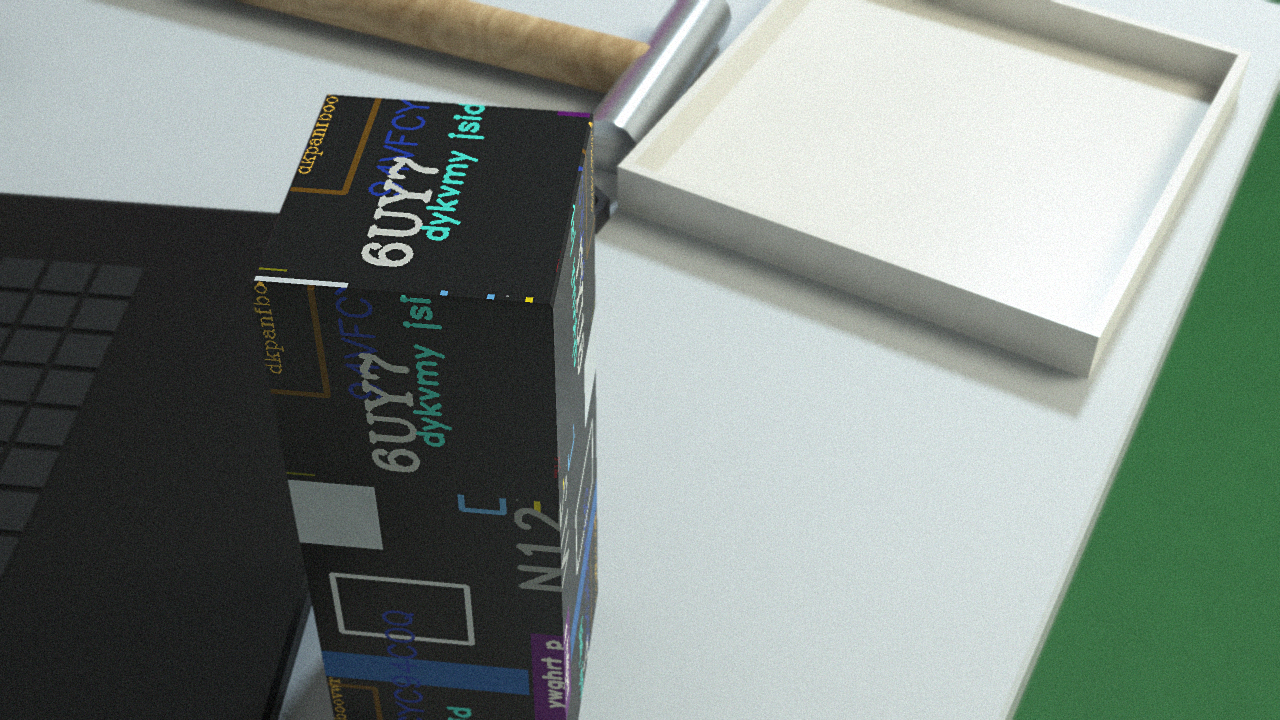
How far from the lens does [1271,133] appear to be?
2183 mm

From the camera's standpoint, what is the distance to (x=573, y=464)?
0.447 metres

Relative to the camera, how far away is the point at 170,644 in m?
0.529

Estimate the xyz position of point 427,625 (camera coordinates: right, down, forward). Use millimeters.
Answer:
(-56, 71, 460)

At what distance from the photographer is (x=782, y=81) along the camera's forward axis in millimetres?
761

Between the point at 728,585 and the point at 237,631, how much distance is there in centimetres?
15.6

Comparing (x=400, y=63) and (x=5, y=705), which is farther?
(x=400, y=63)

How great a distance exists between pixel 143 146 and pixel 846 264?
0.984ft

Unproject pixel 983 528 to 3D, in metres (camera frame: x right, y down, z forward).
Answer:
(0.115, 0.057, 0.582)

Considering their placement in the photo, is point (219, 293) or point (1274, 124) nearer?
point (219, 293)

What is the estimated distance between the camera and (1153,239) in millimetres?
664

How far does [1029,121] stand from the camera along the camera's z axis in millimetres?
742

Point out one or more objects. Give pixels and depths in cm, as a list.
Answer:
- box (440, 403): 40.0 cm

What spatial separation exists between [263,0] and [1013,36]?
0.342 metres

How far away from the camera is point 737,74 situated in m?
0.757

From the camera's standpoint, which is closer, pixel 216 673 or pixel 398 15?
pixel 216 673

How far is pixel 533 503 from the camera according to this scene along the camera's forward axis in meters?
0.421

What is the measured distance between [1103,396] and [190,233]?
1.147ft
